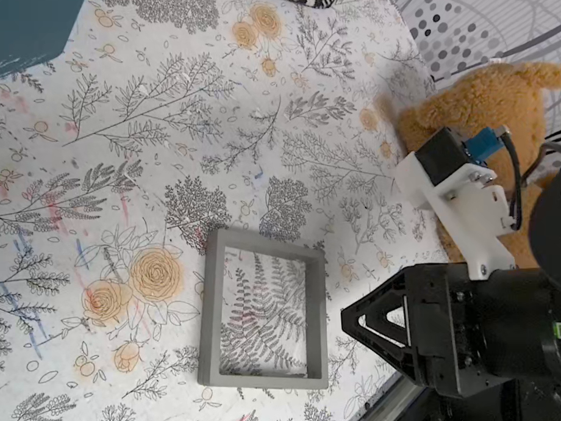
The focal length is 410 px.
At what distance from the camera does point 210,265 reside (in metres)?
0.320

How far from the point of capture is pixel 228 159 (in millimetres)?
369

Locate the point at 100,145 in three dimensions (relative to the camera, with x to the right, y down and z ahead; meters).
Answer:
(-0.137, -0.046, 0.300)

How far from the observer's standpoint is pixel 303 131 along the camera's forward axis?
1.443 ft

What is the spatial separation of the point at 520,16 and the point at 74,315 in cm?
68.0

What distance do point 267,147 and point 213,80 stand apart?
7.9 cm

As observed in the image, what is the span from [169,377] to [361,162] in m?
0.308

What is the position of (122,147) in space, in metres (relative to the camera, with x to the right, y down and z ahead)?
(-0.125, -0.046, 0.310)

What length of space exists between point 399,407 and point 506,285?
0.215 m

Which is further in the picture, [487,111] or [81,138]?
[487,111]

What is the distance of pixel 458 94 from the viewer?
48.3 cm

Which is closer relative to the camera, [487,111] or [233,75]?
[233,75]

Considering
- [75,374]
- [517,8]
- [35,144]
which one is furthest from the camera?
[517,8]

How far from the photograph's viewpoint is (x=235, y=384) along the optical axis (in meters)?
0.303

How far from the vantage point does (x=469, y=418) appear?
41.8 centimetres

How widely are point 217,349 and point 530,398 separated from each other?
0.280m

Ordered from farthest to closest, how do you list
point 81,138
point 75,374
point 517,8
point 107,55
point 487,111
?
point 517,8
point 487,111
point 107,55
point 81,138
point 75,374

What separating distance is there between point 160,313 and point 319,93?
0.295m

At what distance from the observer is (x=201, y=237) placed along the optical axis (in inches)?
13.05

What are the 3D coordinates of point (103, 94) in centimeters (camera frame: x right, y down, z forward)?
(-14.0, -8.5, 31.2)

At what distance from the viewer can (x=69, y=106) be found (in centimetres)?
29.2

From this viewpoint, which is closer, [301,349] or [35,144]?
[35,144]

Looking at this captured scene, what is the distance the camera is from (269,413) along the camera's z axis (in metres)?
0.327
